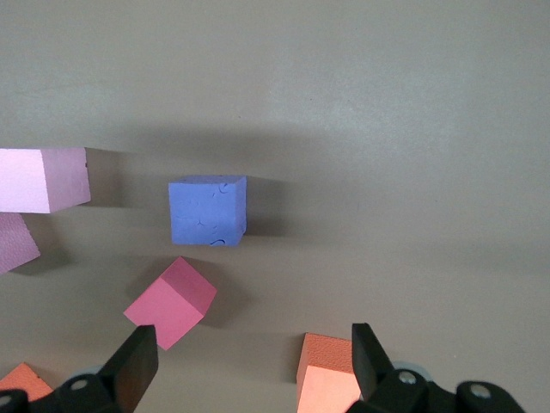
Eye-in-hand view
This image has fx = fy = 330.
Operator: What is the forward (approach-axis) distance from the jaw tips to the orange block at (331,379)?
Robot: That'd be 0.157 m.
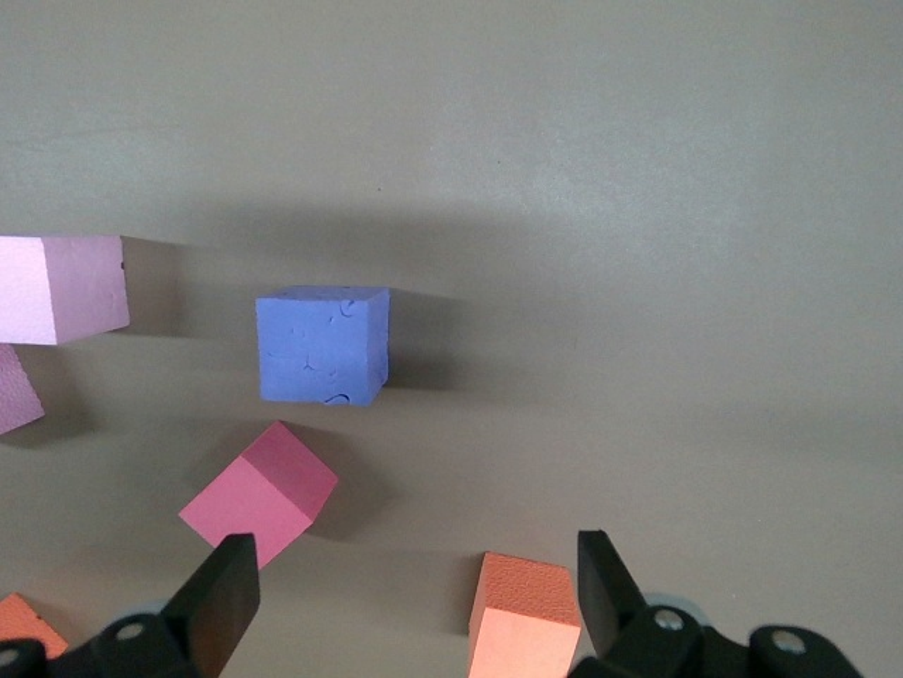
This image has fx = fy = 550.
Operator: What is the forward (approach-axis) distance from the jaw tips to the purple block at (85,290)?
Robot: That'd be 0.168 m.
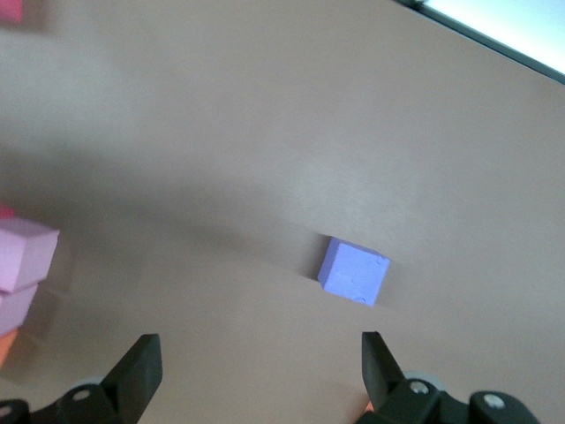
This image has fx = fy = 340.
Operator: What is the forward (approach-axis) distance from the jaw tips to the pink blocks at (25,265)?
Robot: That'd be 0.224 m.
